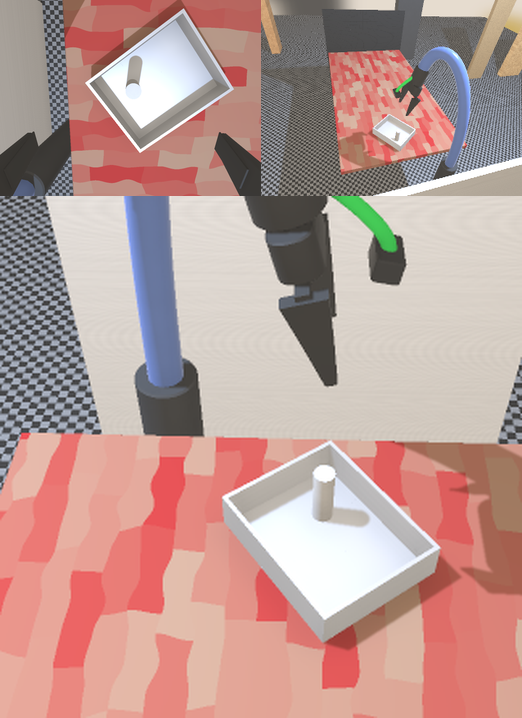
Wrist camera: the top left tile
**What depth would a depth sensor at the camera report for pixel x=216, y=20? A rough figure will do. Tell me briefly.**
Somewhere near 33 cm.

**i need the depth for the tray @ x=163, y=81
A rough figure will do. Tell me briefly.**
Depth: 35 cm.

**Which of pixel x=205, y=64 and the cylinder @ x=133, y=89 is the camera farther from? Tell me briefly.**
My answer is pixel x=205, y=64.

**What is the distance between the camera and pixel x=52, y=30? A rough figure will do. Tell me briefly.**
That's 95 cm.

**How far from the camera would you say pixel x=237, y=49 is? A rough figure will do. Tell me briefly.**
The camera is 34 cm from pixel x=237, y=49.

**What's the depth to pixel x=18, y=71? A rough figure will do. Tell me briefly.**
73 cm.

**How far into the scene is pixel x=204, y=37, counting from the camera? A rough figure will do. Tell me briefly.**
About 34 cm.

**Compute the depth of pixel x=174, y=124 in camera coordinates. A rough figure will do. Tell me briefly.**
33 cm from the camera.

